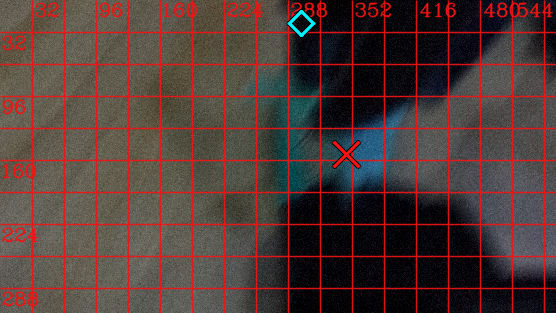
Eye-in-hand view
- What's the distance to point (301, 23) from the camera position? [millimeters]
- 157 mm
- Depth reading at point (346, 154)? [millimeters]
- 181 mm
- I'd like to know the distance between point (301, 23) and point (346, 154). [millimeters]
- 74 mm
